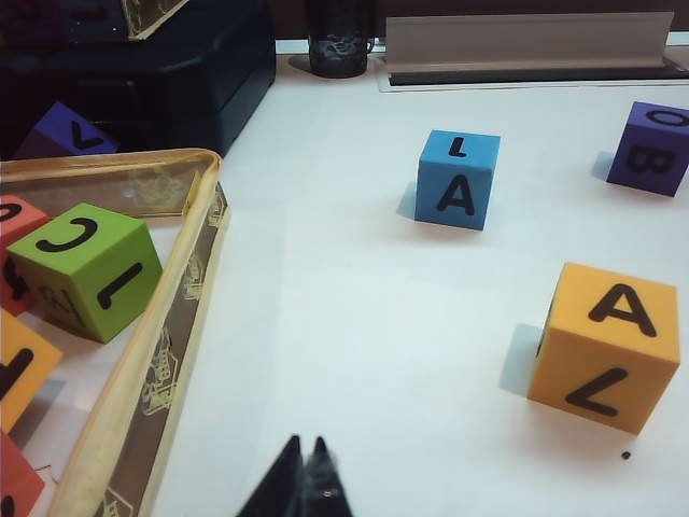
(1) Camera-to-pixel column 495, row 201 range? I need it in inches. Tell me briefly.
Solution: Somewhere near 15.1 inches.
(2) Pixel column 502, row 459 from pixel column 33, row 500, distance? I need it in inches. Tell me briefly.
Solution: They're about 7.8 inches apart.
(3) Let me know the depth of pixel column 502, row 459. I need it in inches. Tell me briefly.
Solution: Its depth is about 8.5 inches.
(4) If I'm looking through this camera, how far away is pixel column 102, row 323? I need it in inches. Tell me briefly.
Solution: Looks like 10.4 inches.
(5) Please tell me the depth of pixel column 247, row 451 as seen from the camera. I need it in inches. Tell me briefly.
Solution: Approximately 8.7 inches.
(6) Pixel column 256, row 59 — depth? I need it in inches. Tell me briefly.
Solution: Its depth is about 20.7 inches.
(7) Check whether pixel column 33, row 500 lies at a greater depth than pixel column 353, row 282.
Solution: no
(8) dist pixel column 353, row 282 to pixel column 102, row 323? I need it in inches. Tell me briefly.
Solution: It's about 5.7 inches.
